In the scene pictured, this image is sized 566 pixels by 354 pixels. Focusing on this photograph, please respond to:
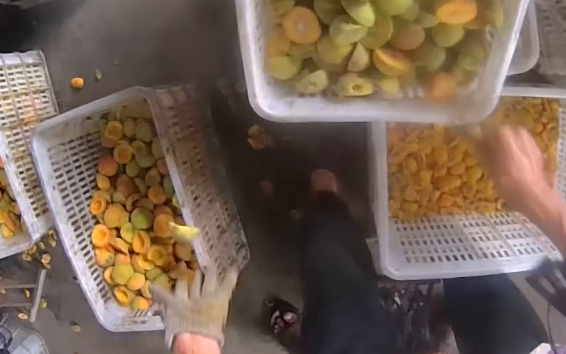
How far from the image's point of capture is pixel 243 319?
116.1 centimetres

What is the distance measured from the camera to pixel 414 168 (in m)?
0.905

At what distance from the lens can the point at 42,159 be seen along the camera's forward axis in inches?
30.86

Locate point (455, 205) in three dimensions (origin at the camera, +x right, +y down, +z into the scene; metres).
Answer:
(0.406, 0.067, 0.912)

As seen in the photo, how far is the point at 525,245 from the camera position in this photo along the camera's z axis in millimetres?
753

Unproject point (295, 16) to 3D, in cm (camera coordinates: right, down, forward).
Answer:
(1.2, -22.0, 53.6)

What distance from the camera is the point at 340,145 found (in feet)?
3.354

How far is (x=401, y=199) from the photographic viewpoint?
926 millimetres

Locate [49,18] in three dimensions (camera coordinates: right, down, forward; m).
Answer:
(-0.684, -0.441, 0.976)

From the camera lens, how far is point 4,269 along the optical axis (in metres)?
1.219

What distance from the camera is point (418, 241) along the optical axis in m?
0.830

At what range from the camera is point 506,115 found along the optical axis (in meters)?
0.833
